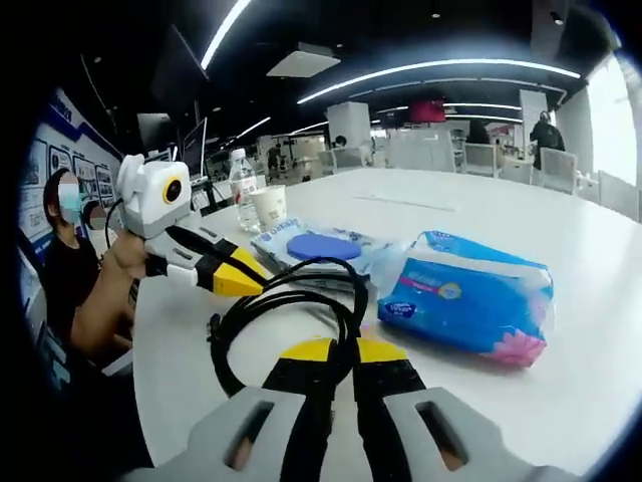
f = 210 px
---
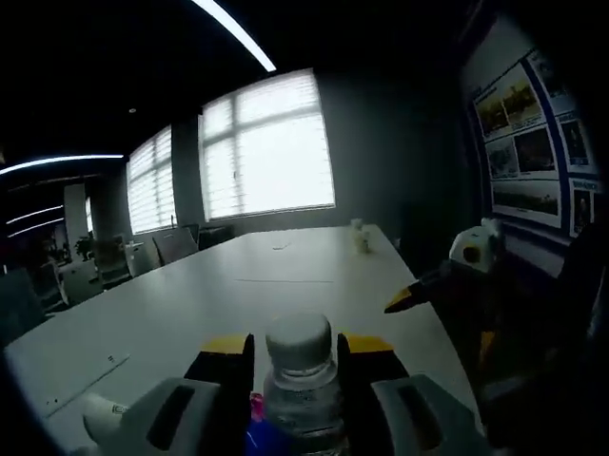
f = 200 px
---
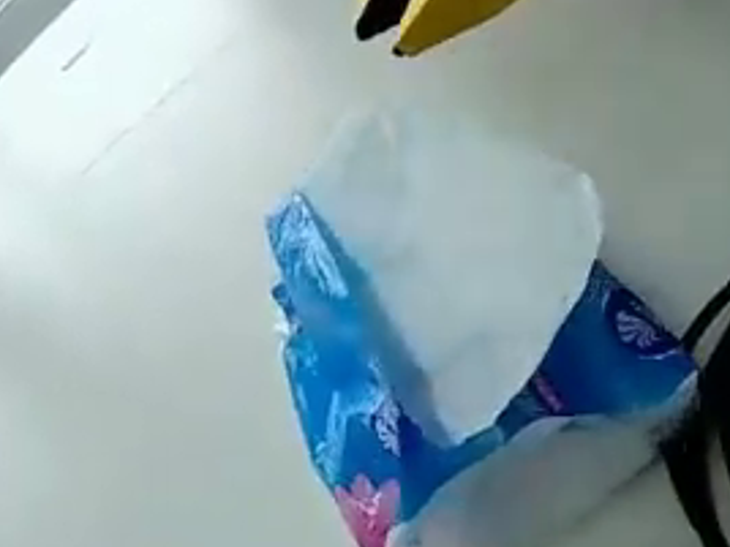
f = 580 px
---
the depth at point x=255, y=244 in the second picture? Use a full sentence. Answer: From the look of it, point x=255, y=244 in the second picture is 1.221 m from the camera.
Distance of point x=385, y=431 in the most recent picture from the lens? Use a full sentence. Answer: Along the camera's viewing axis, point x=385, y=431 in the most recent picture is 0.119 m out.
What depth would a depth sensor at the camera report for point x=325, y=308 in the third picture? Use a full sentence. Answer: Point x=325, y=308 in the third picture lies at roughly 0.146 m from the camera.
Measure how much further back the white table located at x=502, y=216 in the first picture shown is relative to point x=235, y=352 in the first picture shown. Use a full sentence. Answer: From the viewpoint, the white table located at x=502, y=216 in the first picture shown is farther than point x=235, y=352 in the first picture shown by approximately 0.193 m.
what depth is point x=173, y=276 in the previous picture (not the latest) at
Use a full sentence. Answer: The estimated depth of point x=173, y=276 in the previous picture (not the latest) from the camera is 0.732 m.
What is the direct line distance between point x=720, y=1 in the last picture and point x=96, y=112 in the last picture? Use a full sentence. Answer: The vector from point x=720, y=1 in the last picture to point x=96, y=112 in the last picture has a length of 0.557 m.
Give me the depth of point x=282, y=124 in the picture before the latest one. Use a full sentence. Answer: The z-distance from the camera to point x=282, y=124 in the picture before the latest one is 2.089 m.
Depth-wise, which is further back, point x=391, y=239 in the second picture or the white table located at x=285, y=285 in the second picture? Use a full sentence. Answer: Between point x=391, y=239 in the second picture and the white table located at x=285, y=285 in the second picture, the object deeper in the scene is point x=391, y=239 in the second picture.
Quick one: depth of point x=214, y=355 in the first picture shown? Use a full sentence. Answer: From the look of it, point x=214, y=355 in the first picture shown is 0.142 m from the camera.
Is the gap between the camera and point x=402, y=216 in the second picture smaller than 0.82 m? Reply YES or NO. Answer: NO
